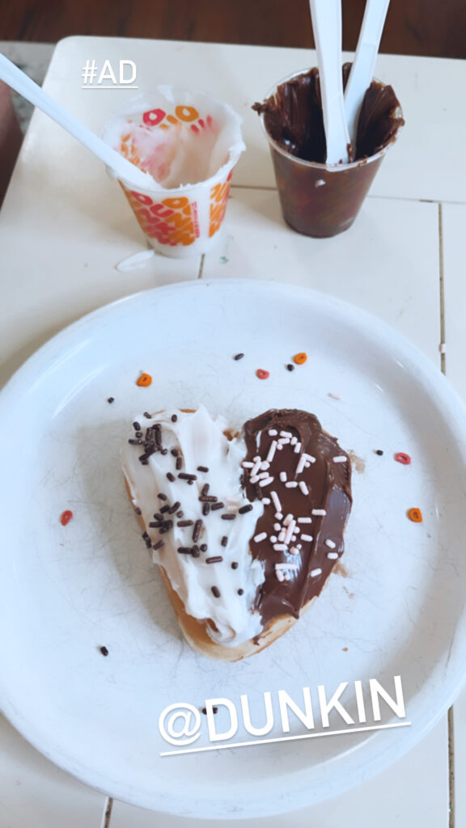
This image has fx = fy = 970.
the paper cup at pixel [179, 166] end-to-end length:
2.8 inches
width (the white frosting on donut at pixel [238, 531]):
1.7 inches
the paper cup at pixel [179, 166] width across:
2.0 inches
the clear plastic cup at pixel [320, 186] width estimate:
2.3 inches
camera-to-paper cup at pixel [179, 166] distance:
16.6 inches
